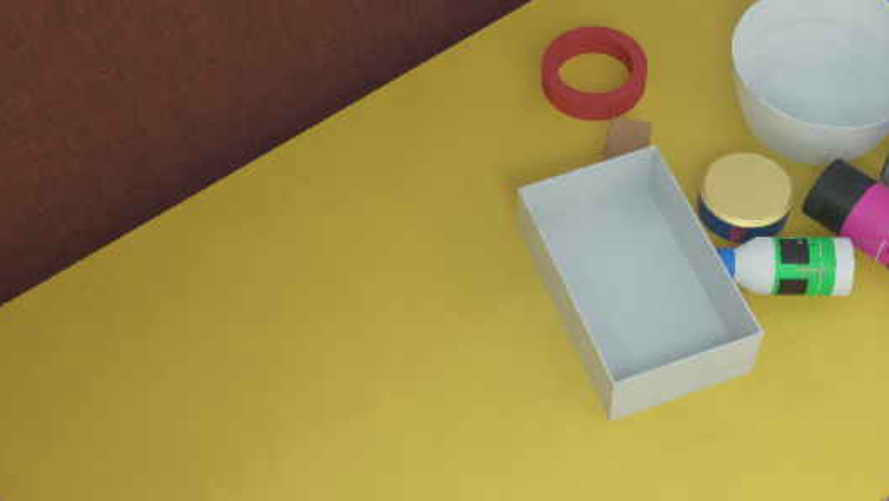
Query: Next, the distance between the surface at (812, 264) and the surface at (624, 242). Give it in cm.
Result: 17 cm.
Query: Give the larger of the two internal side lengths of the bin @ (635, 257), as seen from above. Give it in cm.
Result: 21 cm.
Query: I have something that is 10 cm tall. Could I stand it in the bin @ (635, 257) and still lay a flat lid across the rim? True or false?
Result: False.
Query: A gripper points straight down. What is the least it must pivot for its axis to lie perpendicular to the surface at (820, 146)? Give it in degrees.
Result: 75 deg.
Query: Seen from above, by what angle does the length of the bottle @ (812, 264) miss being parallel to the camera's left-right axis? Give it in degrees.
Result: 3 deg.
